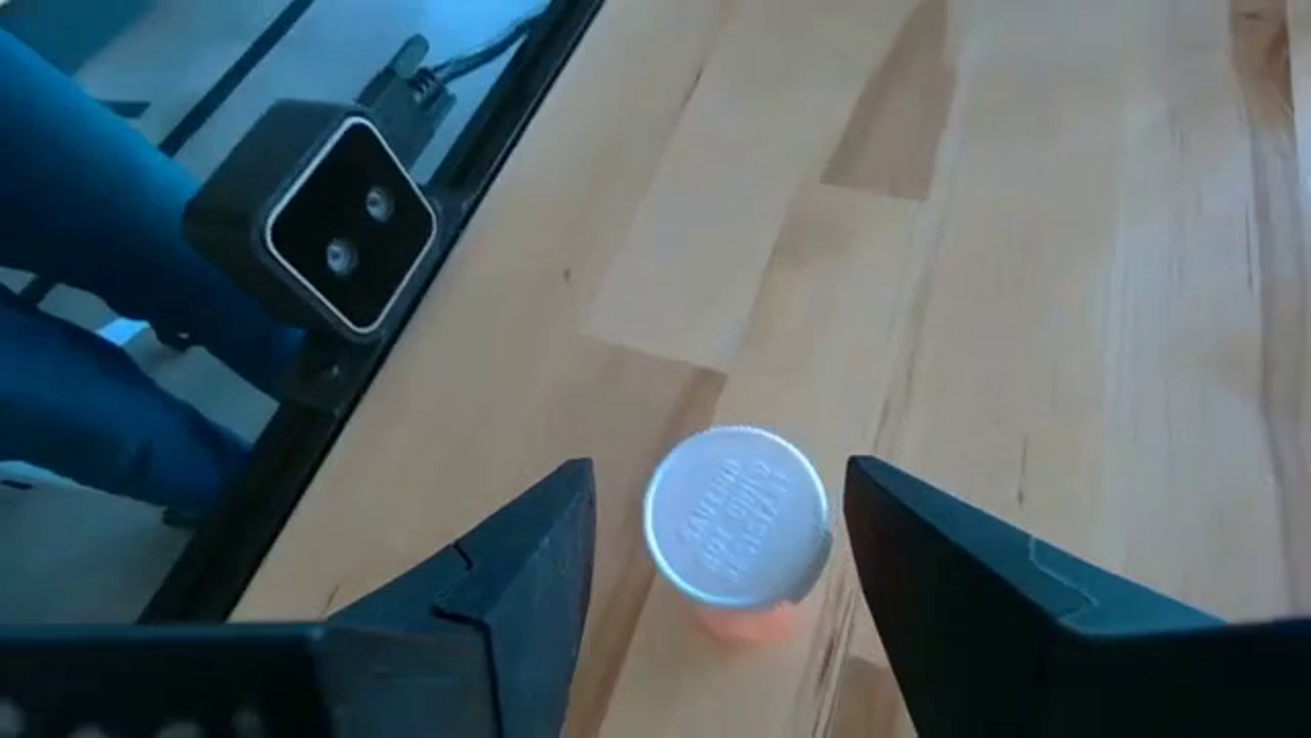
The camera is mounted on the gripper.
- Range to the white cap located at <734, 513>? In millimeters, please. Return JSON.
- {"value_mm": 93}
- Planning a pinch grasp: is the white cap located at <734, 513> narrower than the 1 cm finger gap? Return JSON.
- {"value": false}
